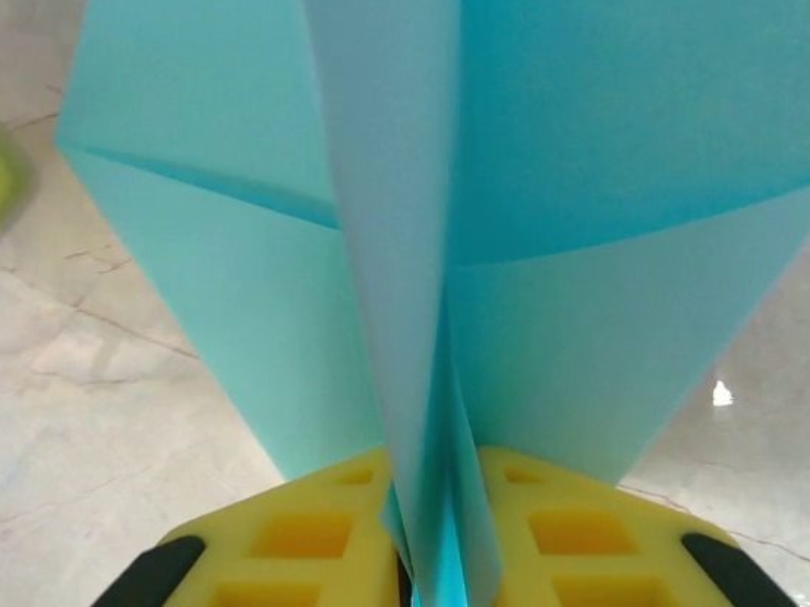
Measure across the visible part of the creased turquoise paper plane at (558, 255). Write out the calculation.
Actual size ≈ 10.8 cm
Edges: (135, 255), (791, 255)
Size in the image = 791 - 135 = 656 px
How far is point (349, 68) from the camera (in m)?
0.076
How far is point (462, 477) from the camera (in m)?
0.077
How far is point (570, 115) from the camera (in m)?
0.080
